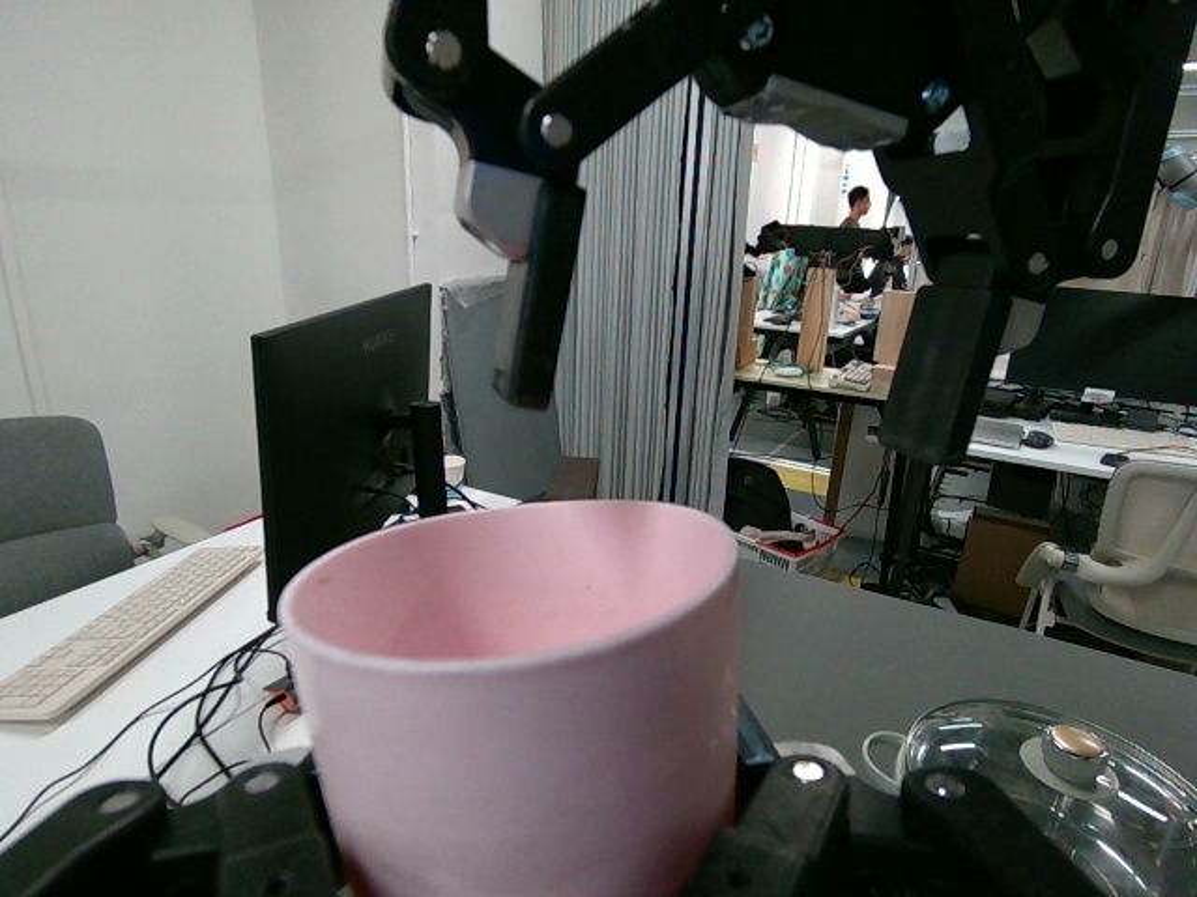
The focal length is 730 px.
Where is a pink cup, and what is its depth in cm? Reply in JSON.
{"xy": [517, 671], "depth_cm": 8.0}
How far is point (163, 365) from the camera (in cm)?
224.6
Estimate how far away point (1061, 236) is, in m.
0.186
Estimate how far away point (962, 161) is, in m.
0.172
